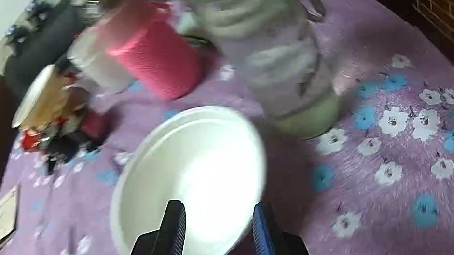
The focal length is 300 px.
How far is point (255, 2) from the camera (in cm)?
15.5
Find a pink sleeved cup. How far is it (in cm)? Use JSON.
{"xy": [153, 53], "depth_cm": 31.2}
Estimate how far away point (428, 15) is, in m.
0.76
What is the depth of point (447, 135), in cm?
16.1
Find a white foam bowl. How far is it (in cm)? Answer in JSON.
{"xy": [189, 184], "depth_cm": 27.3}
